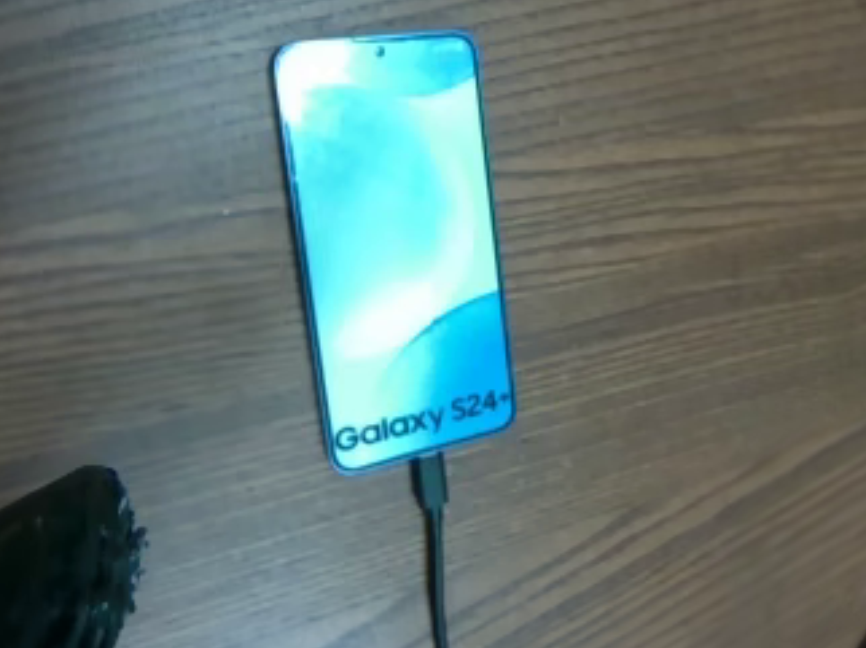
Does reaching the phone @ column 377, row 95 mean moving the hand left or right?
Left.
Looking down the gripper's axis, how far ahead of the tips is the phone @ column 377, row 95? Report lengths in inches.
Approximately 9.1 in.
